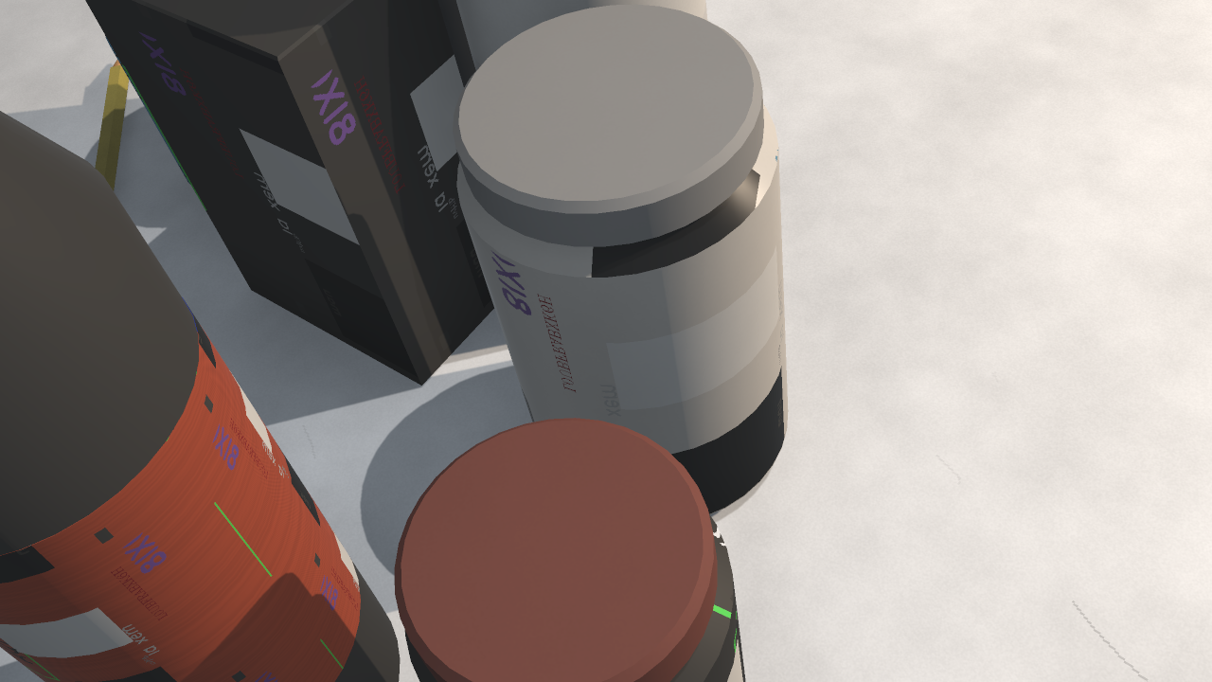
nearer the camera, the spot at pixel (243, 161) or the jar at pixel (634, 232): the jar at pixel (634, 232)
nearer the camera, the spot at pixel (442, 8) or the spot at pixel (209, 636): the spot at pixel (209, 636)
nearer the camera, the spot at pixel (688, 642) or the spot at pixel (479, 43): the spot at pixel (688, 642)
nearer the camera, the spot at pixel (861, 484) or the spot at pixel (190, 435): the spot at pixel (190, 435)
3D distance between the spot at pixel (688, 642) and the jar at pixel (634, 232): 9.4 centimetres
